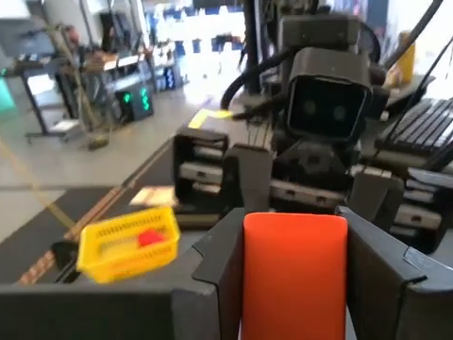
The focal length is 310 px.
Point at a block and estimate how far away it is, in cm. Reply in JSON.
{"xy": [294, 268], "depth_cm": 8.4}
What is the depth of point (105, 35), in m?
4.59
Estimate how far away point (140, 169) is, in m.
2.99
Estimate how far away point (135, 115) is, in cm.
455.8
